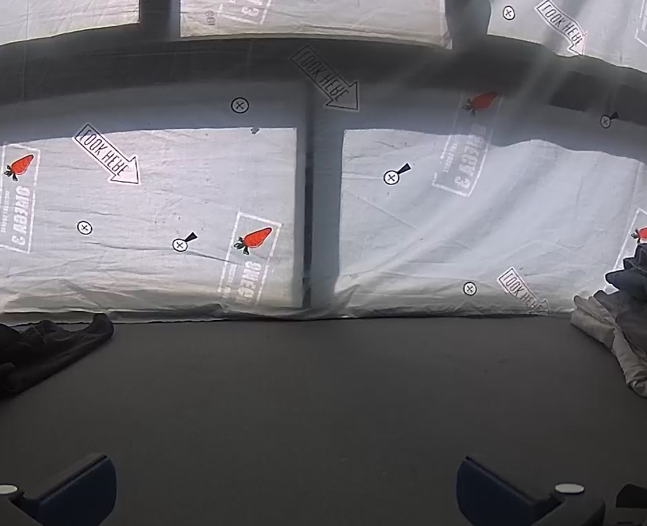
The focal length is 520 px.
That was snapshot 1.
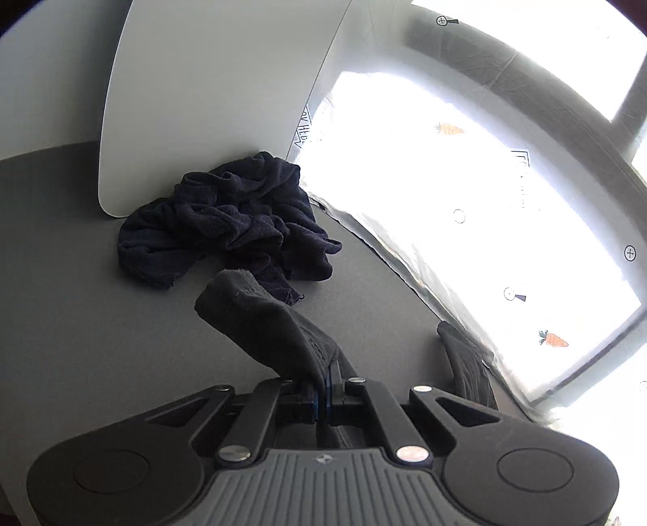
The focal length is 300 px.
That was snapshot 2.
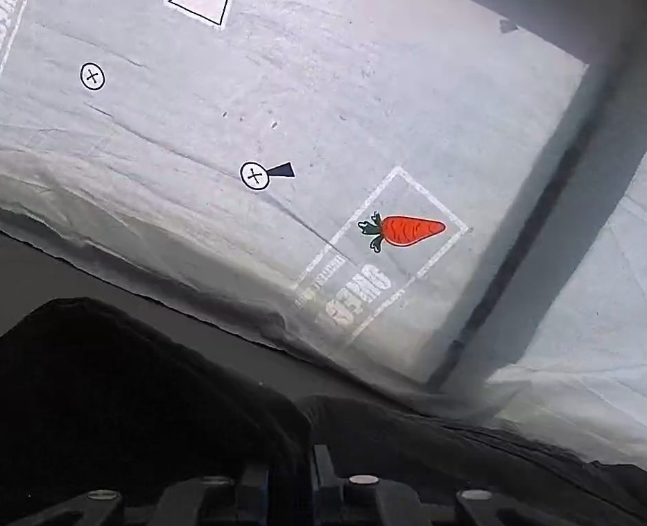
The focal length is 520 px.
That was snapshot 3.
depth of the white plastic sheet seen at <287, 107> 43.0 cm
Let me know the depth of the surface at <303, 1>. 38.5 cm
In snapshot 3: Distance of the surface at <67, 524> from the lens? 7.7 cm
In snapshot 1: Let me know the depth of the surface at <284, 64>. 85.9 cm
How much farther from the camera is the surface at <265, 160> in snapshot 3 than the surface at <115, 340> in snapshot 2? 20.3 cm
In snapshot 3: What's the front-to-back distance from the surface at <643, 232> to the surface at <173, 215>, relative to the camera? 9.7 cm
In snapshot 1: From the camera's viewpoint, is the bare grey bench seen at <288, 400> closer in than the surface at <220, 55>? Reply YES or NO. YES
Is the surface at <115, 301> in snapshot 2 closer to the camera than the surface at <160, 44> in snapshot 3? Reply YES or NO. YES
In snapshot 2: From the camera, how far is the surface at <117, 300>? 27.8 cm
